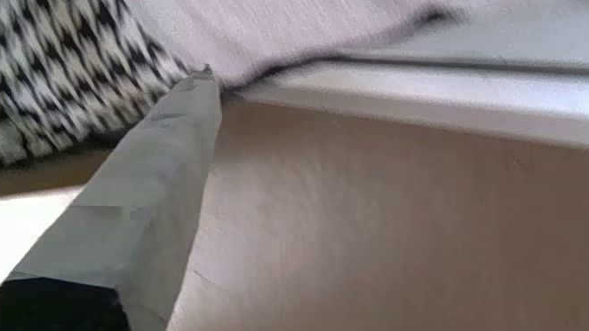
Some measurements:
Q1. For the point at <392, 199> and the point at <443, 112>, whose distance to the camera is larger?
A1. The more distant is the point at <392, 199>.

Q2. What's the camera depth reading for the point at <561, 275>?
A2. Approximately 11.9 in.

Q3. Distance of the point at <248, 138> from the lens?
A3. Maybe 20.6 in.

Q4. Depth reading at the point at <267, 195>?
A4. Around 20.2 in.

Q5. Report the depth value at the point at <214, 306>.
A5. About 24.4 in from the camera.

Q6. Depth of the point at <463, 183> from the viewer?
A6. 13.6 in, roughly.

